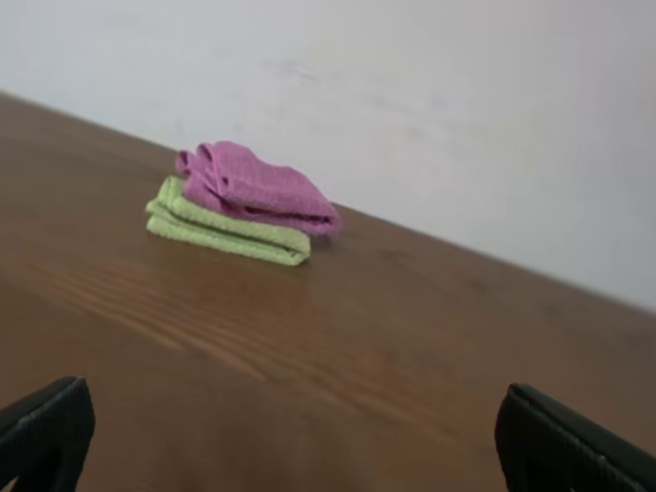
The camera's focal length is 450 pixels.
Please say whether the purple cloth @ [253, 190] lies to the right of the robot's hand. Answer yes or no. No.
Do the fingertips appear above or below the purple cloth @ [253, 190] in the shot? In the shot, the fingertips are below the purple cloth @ [253, 190].
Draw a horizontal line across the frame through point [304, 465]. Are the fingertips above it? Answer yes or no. Yes.
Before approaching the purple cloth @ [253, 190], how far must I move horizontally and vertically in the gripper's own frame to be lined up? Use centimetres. Move the gripper 3.6 cm left and 6.4 cm down.
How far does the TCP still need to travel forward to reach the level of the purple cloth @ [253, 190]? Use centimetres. 32.7 cm from the fingertips.
